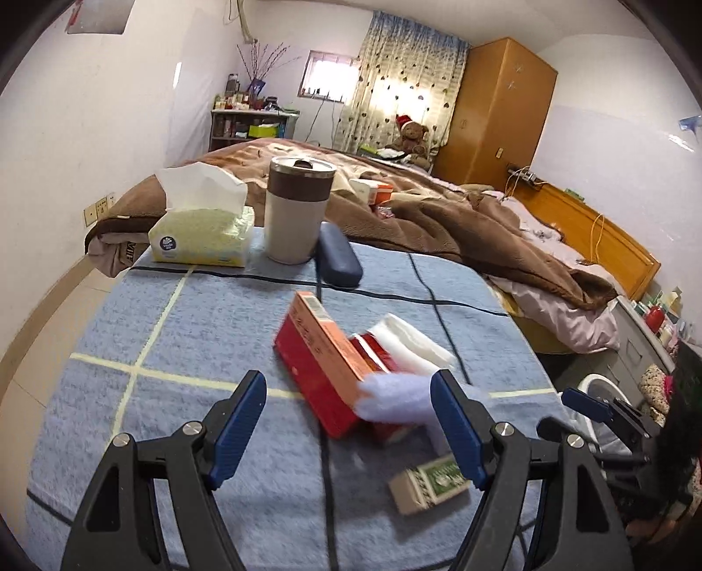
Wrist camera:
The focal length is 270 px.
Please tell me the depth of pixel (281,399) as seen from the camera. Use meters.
The camera is 0.206 meters from pixel (281,399).
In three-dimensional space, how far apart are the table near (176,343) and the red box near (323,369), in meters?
They're about 0.144 meters apart.
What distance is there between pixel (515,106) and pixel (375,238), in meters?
Best guess: 2.044 meters.
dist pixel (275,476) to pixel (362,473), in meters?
~0.064 meters
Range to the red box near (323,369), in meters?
Roughly 0.194 meters.
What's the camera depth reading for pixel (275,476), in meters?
That's 0.155 meters.
